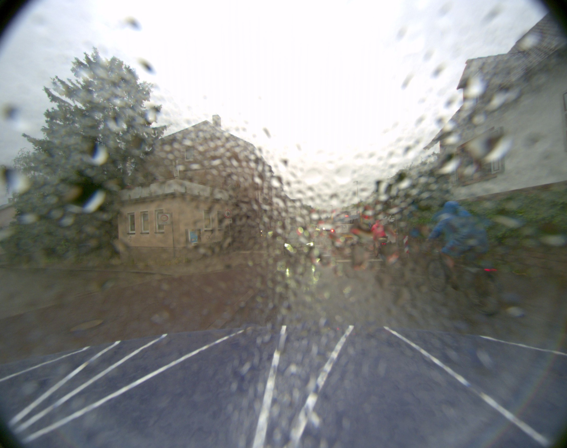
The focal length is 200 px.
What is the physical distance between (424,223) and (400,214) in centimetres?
185

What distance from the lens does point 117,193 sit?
43.4 feet

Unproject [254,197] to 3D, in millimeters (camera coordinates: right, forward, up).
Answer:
(-2451, 16464, 2336)

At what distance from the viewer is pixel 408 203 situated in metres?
11.8

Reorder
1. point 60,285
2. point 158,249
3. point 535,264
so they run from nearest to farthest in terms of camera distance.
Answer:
point 535,264
point 60,285
point 158,249

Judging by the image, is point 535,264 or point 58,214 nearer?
point 535,264

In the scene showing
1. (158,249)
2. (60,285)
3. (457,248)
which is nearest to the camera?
(457,248)

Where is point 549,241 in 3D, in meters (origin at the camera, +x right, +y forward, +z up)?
(6.07, 4.56, -0.34)

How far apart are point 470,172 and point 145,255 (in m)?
19.1

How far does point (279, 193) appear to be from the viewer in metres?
27.5

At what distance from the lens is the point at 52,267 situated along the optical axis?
16.4 metres

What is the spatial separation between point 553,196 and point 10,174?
141 feet

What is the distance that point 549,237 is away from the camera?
180 inches

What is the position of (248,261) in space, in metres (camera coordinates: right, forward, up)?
(-2.01, 10.98, -1.95)

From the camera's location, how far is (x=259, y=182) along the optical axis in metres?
17.4

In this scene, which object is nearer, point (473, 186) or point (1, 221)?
point (473, 186)

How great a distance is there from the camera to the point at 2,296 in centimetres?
755

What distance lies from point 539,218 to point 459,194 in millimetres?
6405

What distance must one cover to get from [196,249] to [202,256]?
25.3 inches

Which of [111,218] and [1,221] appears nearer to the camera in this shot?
[111,218]

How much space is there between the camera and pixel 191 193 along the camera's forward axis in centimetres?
1233

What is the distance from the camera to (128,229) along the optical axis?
1341cm

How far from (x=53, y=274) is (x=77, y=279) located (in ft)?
14.8
